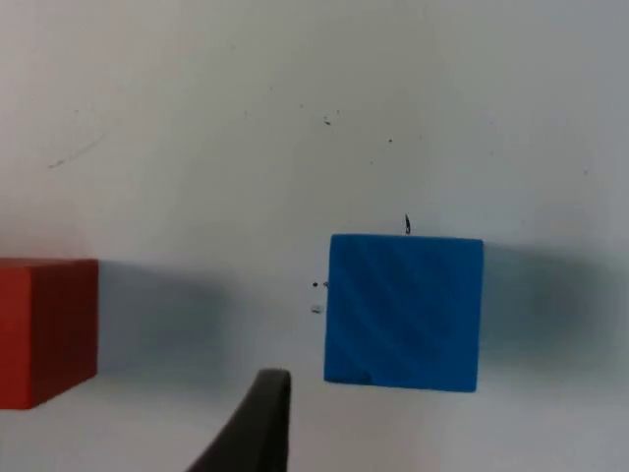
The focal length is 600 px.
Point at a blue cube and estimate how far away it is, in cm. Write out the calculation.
Pixel: (405, 311)
Endpoints: (327, 307), (480, 316)
Size in the image = √((480 - 327)² + (316 - 307)²) = 153 px
Physical size ≈ 4.8 cm
Depth = focal length × physical size / size in the image = 600 × 4.8 / 153 = 18.8 cm
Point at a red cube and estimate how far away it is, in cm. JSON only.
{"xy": [43, 331], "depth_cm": 21.5}
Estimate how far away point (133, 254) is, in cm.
25.3
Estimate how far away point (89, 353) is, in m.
0.25
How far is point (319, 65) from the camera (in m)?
0.24
